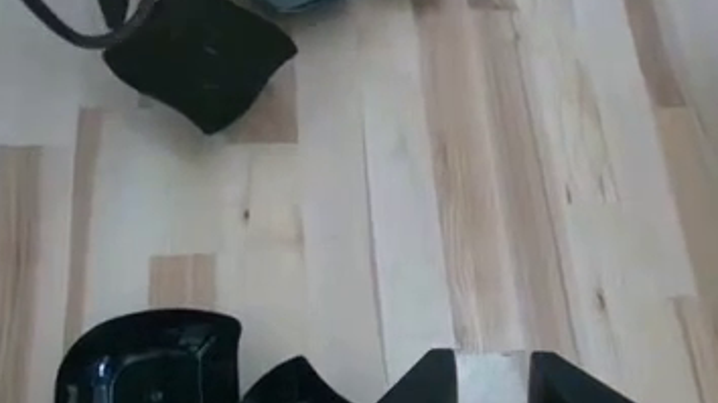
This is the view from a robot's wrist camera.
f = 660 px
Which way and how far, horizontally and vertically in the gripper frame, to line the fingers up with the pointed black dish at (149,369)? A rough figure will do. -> 16 cm left / 12 cm down.
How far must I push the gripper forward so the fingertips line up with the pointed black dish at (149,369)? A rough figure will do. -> Around 20 cm.
